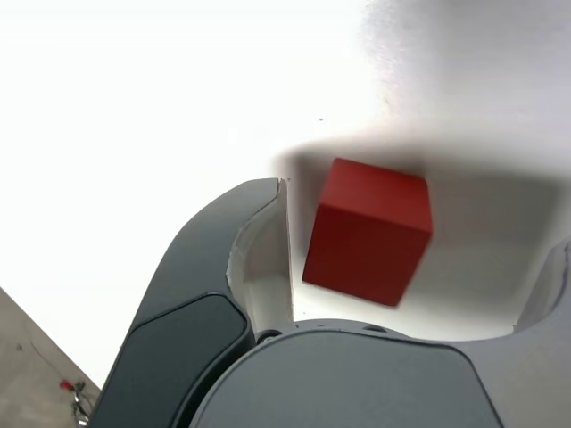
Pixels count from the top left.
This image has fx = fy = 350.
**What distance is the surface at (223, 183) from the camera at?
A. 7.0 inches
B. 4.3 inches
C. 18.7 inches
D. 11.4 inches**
A

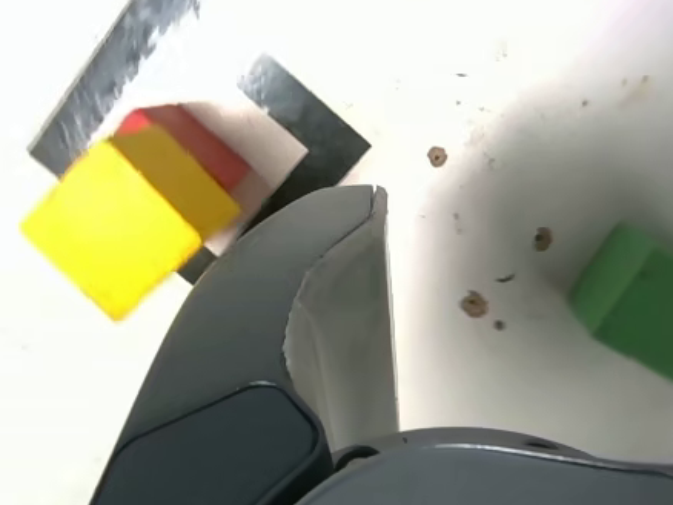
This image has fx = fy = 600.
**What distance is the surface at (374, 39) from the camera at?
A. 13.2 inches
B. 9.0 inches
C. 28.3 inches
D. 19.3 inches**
B

